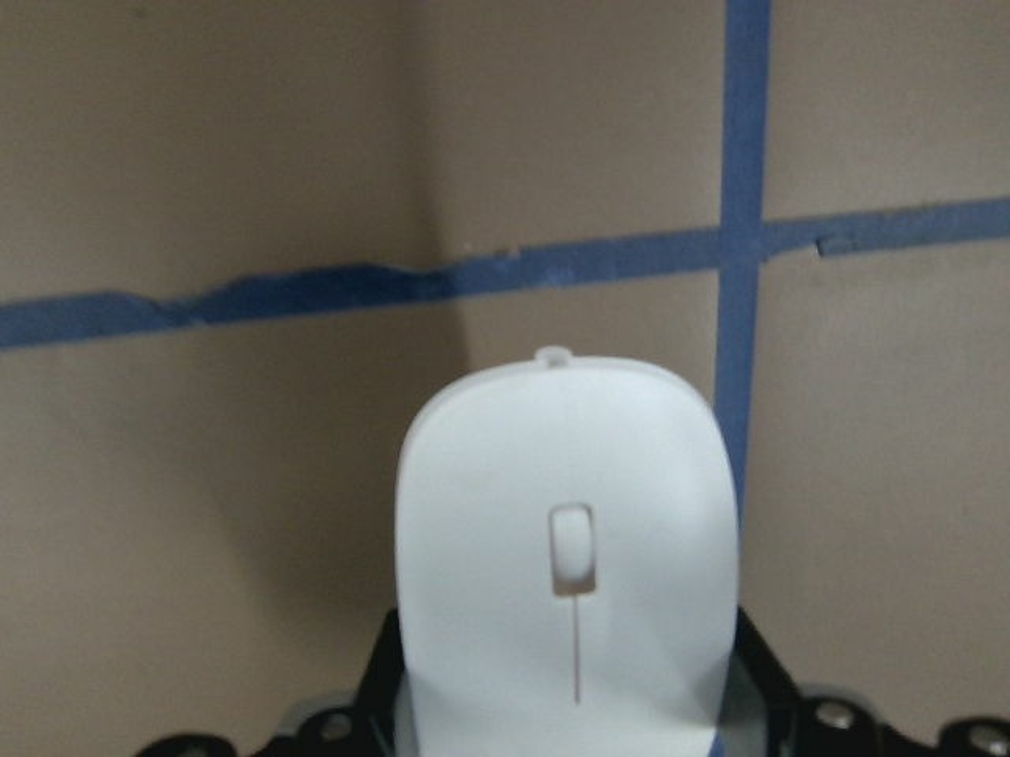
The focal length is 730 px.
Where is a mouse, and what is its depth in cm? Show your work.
Position in the image: (570, 552)
Edge pixels: (396, 551), (737, 551)
Apparent size = 737 - 396 = 341 px
Actual size ≈ 6.1 cm
Depth = focal length · actual size / apparent size = 730 · 6.1 / 341 = 13.1 cm
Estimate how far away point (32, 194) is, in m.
0.14
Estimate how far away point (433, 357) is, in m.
0.17
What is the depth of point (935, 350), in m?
0.18
